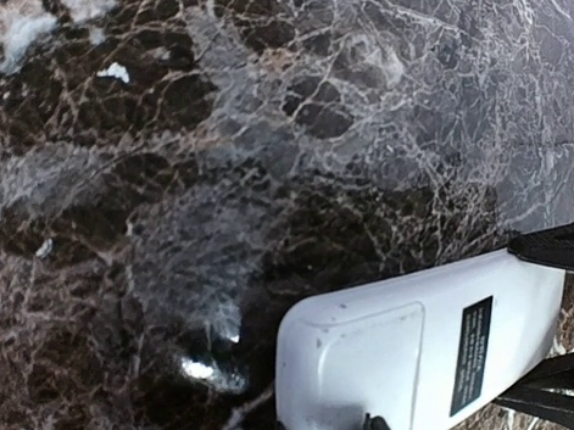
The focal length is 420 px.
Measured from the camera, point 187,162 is 79 millimetres away.
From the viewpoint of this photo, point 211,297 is 84 millimetres away.
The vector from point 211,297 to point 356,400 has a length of 41 millimetres.
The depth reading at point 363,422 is 87 millimetres.
